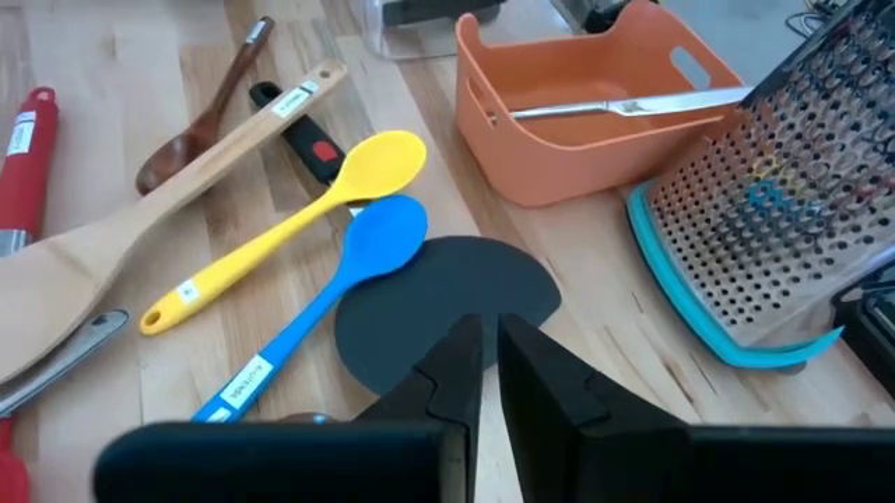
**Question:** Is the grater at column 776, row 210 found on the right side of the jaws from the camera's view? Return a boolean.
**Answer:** True

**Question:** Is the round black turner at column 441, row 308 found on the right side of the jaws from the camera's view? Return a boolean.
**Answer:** False

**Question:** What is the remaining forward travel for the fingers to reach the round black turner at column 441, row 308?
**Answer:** 0.138 metres.

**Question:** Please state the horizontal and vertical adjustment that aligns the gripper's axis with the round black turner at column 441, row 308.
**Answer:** 0.015 metres left; 0.066 metres down.

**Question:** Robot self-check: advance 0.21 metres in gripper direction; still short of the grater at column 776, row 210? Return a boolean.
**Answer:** False

